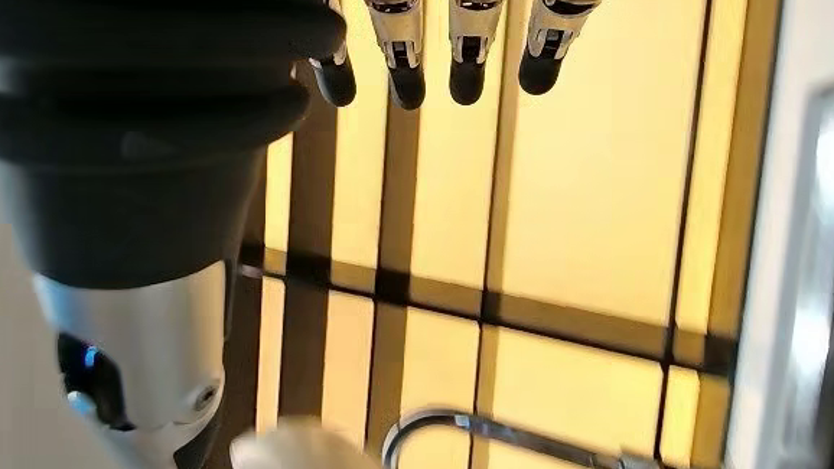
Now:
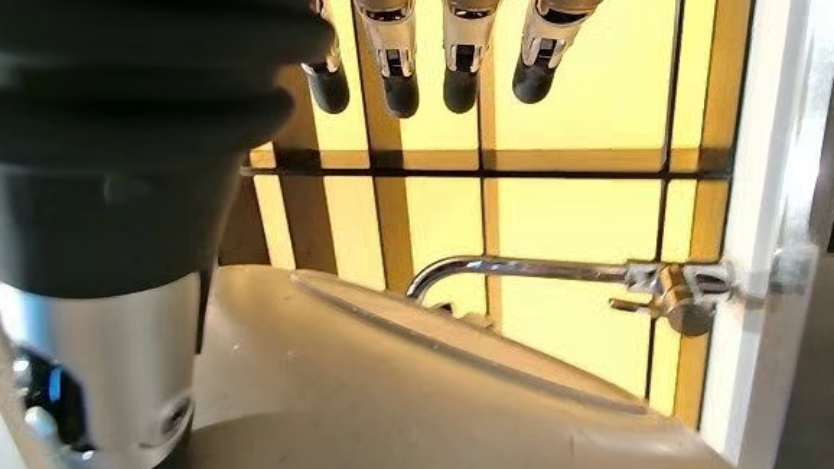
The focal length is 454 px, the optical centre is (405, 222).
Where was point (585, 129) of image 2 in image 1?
[589, 305]
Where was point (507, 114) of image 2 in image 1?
[515, 277]
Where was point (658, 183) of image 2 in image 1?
[659, 369]
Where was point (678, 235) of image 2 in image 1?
[678, 433]
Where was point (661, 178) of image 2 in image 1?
[662, 363]
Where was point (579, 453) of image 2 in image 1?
out of view
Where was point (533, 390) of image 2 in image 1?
out of view
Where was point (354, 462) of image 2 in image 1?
out of view
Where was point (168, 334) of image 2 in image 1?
on the gripper
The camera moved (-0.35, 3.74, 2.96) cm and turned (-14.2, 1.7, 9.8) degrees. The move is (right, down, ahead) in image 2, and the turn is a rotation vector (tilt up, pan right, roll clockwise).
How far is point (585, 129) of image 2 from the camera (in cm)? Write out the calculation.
Match in image 1: (589, 305)
Lens distortion: small
Corrected for the turn = (589, 305) rotated by (14.2, -1.7, -9.8) degrees = (574, 161)
Shift in y = 161 - 129 = 32 px
Pixels from centre = 161 - 222 = -61 px
Depth = (focal length × move down - pixels from centre × move ahead) / shift = (454 × 3.74 - (-61) × 2.96) / 32 = (1697.96 - (-180.56)) / 32 = 1878.52 / 32 = 58.7 cm
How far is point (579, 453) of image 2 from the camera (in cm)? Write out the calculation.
Match in image 1: out of view, so can't triangulate
Depth ≈ 9.1 cm
